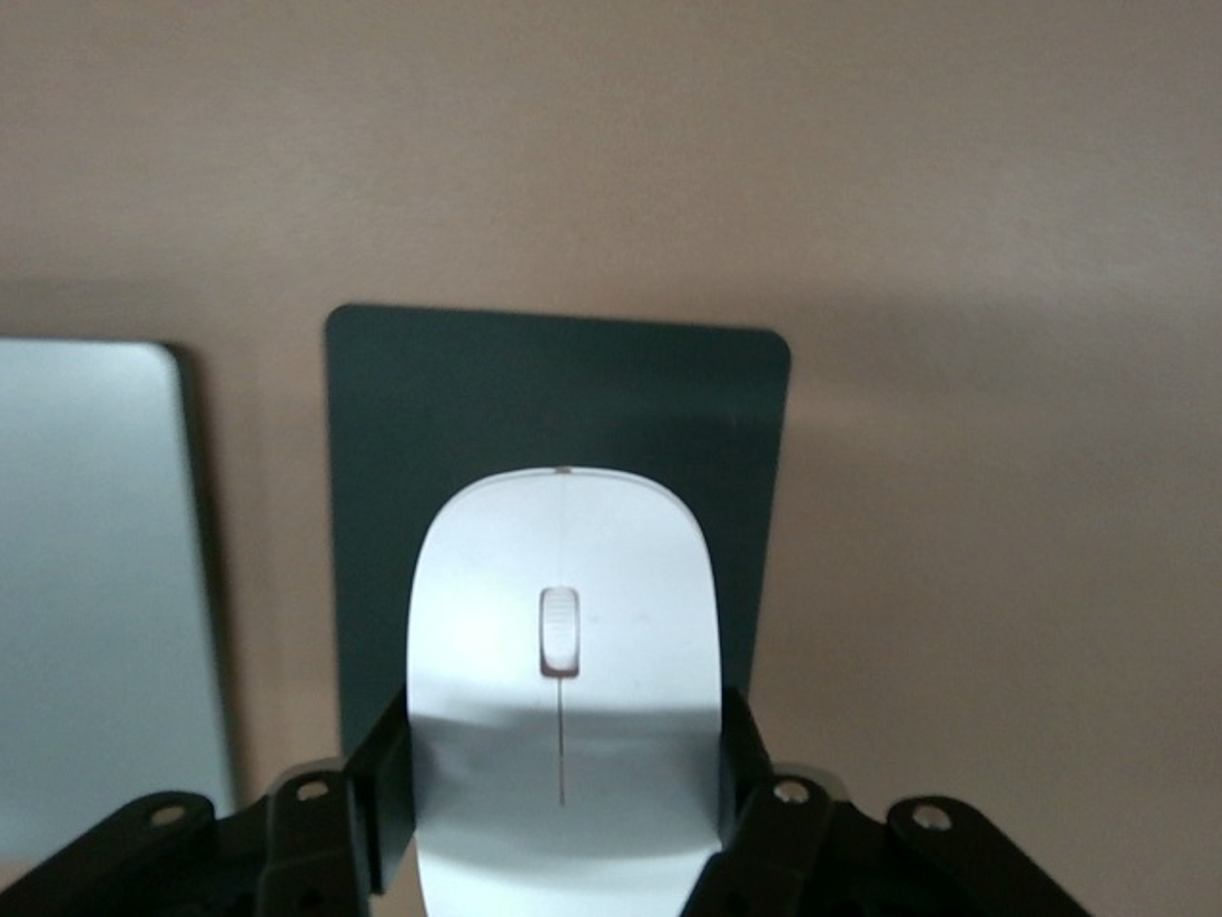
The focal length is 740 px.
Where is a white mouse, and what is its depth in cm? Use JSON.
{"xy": [566, 660], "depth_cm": 13.3}
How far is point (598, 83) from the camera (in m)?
0.237
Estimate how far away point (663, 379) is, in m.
0.261
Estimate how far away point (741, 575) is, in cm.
28.1
